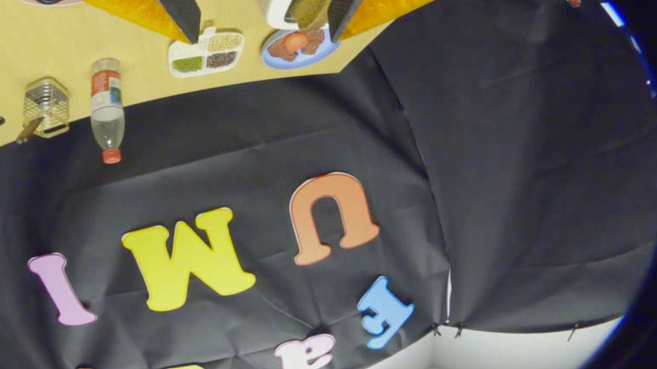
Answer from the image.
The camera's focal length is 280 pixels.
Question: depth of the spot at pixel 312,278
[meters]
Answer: 0.912 m

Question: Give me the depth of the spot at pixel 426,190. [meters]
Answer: 1.038 m

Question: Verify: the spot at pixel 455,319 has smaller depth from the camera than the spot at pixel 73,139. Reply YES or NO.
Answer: NO

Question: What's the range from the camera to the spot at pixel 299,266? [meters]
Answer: 0.894 m

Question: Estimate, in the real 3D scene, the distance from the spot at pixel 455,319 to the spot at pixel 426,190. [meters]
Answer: 0.814 m

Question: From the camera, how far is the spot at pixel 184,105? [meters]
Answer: 0.742 m

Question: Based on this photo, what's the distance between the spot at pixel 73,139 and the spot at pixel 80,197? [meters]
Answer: 0.228 m

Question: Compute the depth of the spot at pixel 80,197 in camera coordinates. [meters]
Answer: 0.592 m

